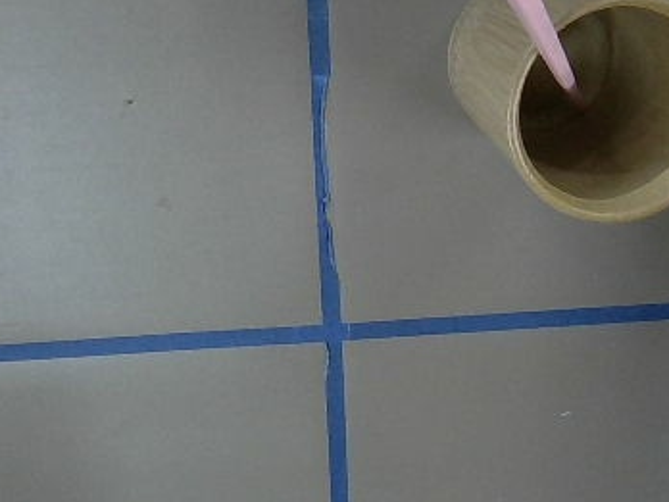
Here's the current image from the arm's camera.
How far from the camera would you say point (118, 472) is? In centimetres, please. Roughly is fine.

The distance between the lens and point (118, 472) is 50 cm.

How far from the camera would you say point (514, 212) is? In centimetres, please. Roughly is fine.

The distance between the lens and point (514, 212) is 45 cm.

How far from the camera would you say point (608, 183) is? In centimetres, please. Roughly is fine.

The distance between the lens and point (608, 183) is 34 cm.

How far from the camera would you say point (47, 331) is? In centimetres, please. Roughly is fine.

The distance between the lens and point (47, 331) is 47 cm.

How far from the camera would you say point (441, 74) is? In centimetres, please. Roughly is fine.

The distance between the lens and point (441, 74) is 43 cm.

How far from the camera would you say point (408, 208) is? In centimetres, please. Roughly is fine.

The distance between the lens and point (408, 208) is 45 cm.

Estimate the distance from the camera to point (260, 408). In centimetres, please. Roughly is fine.

From the viewpoint of this photo, point (260, 408) is 49 cm away.

How far would I have to move to get from point (47, 331) to point (514, 212) in a straight line? In centimetres, please. Roughly is fine.

The distance of point (47, 331) from point (514, 212) is about 25 cm.

